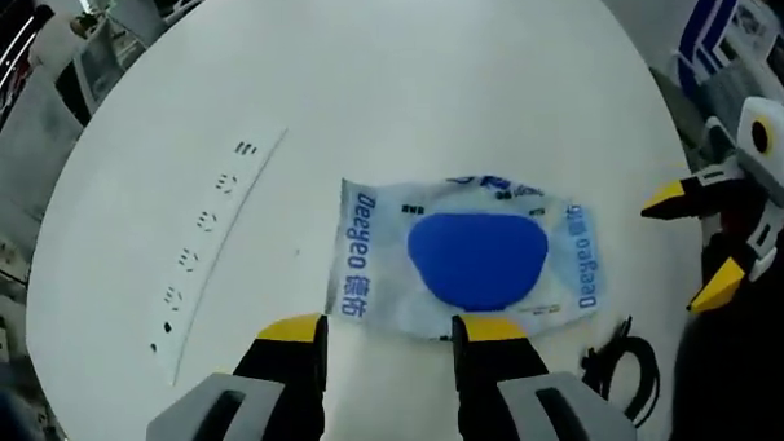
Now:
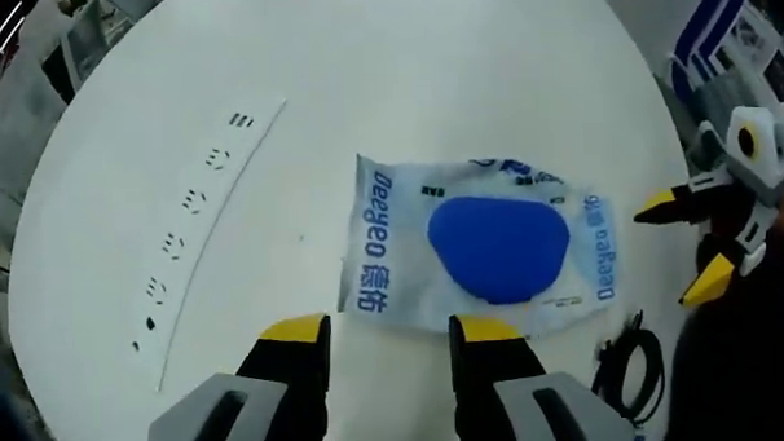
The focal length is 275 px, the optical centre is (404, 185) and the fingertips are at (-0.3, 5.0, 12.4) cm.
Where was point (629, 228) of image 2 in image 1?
[614, 236]
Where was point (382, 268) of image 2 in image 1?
[363, 278]
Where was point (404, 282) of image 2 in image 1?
[383, 291]
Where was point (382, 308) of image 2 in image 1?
[362, 313]
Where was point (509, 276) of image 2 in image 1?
[486, 285]
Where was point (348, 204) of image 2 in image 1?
[334, 223]
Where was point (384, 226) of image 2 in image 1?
[365, 242]
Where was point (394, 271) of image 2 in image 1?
[374, 281]
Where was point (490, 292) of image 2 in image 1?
[467, 301]
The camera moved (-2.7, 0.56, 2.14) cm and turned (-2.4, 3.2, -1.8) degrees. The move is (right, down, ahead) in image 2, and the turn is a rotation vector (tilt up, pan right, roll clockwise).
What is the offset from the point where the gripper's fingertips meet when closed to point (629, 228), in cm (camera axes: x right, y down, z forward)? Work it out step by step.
Match in image 1: (614, 236)
Lens distortion: too large to triangulate
Depth by eye ≈ 20.2 cm
Right of the camera ≈ 22.3 cm
Down from the camera ≈ 4.2 cm
Offset = (right, down, depth) − fingertips = (22.3, 4.2, 20.2) − (-0.3, 5.0, 12.4) = (22.6, -0.8, 7.8) cm
Between the fingers? no
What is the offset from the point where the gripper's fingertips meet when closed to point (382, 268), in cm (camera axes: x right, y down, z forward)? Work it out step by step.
Match in image 1: (363, 278)
Lens distortion: small
Corrected for the turn = (363, 278) rotated by (2.4, -3.2, 1.8) degrees = (345, 265)
Disparity in x = 345 − 382 = -37 px
Pixels from centre = 345 − 404 = -59 px
Depth = (focal length × move right − pixels from centre × move ahead) / disparity = (275 × (-2.7) − (-59) × 2.14) / (-37) = (-742.5 − (-126.26)) / (-37) = -616.24 / (-37) = 16.7 cm
Right of the camera ≈ -1.4 cm
Down from the camera ≈ 5.2 cm
Offset = (right, down, depth) − fingertips = (-1.4, 5.2, 16.7) − (-0.3, 5.0, 12.4) = (-1.1, 0.2, 4.3) cm
Between the fingers? no
